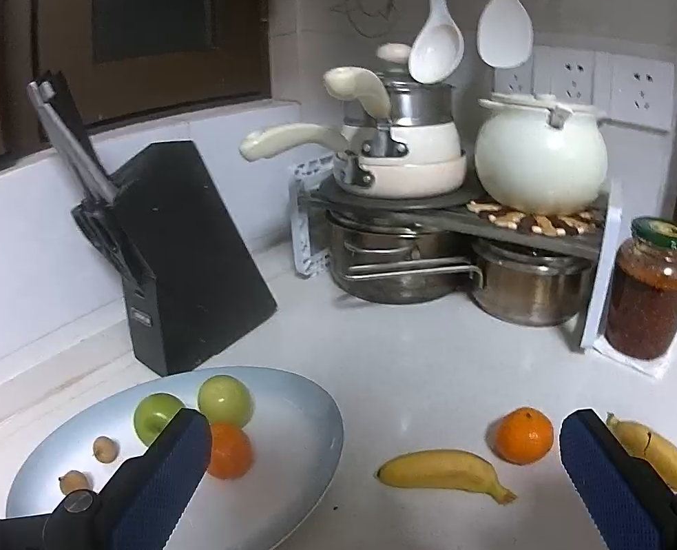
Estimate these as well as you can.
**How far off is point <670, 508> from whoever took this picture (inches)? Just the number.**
2.1

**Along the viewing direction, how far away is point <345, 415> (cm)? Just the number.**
36.6

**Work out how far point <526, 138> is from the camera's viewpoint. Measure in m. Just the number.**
0.392

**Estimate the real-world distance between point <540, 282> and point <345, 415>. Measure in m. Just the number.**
0.260

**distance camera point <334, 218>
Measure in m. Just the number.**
0.546

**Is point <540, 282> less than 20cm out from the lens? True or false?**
false

